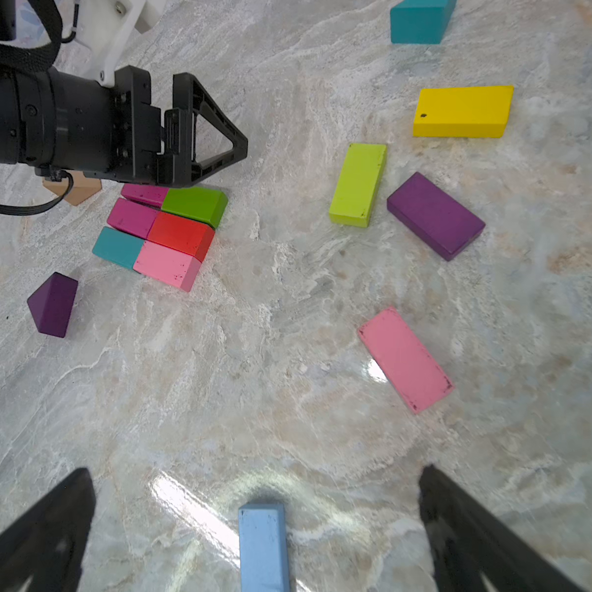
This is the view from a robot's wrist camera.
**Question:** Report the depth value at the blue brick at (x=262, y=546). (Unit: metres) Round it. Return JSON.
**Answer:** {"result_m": 0.21}

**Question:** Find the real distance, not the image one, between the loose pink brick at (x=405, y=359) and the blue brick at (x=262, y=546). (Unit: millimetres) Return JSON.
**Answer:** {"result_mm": 143}

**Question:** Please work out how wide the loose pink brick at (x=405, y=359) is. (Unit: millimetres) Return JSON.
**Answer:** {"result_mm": 30}

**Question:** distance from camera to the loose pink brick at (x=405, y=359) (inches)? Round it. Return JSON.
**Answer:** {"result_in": 8}

